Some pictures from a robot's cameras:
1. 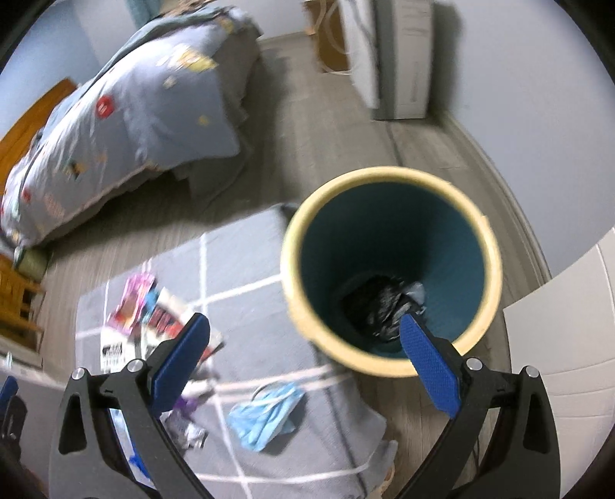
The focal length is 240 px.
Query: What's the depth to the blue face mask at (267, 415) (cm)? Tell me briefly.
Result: I'd estimate 18.7 cm.
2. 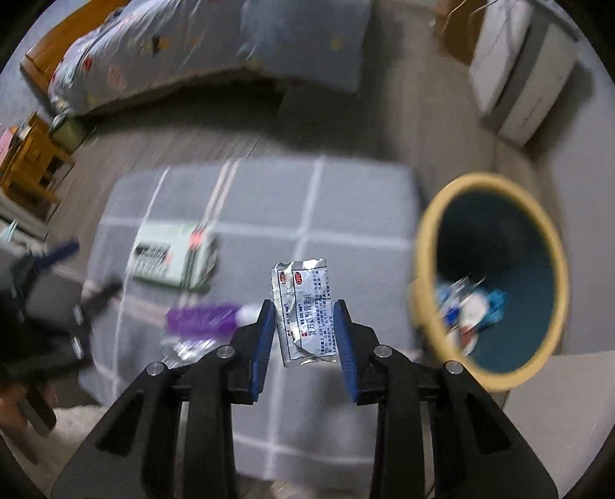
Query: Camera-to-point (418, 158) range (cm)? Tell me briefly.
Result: Point (418, 158) sits about 55.5 cm away.
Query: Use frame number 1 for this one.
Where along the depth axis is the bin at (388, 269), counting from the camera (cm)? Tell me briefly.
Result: Looks like 46.1 cm.
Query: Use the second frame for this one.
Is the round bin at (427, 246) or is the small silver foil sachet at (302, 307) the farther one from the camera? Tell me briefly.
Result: That's the round bin.
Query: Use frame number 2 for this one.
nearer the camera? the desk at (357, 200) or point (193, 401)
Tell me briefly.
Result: Looks like point (193, 401).
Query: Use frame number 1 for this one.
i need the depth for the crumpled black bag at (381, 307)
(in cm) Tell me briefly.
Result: Looks like 39.4 cm.
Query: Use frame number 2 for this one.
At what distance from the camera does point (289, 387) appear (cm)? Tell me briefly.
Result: It's about 20.9 cm away.
